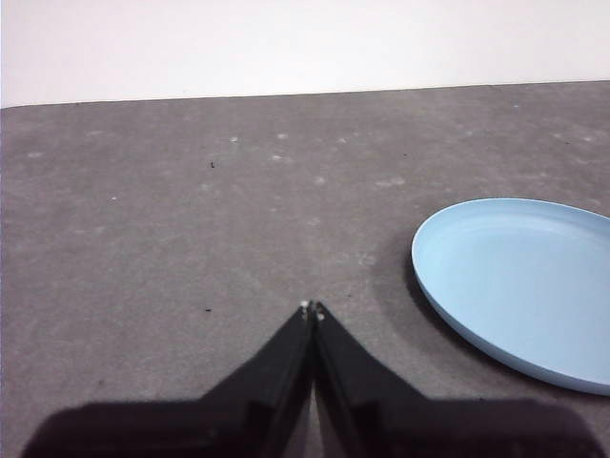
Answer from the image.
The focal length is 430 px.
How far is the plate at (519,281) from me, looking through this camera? roughly 320 mm
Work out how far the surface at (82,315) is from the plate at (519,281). roughly 307 mm
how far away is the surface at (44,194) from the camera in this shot roughly 428 mm
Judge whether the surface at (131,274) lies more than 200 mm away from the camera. yes
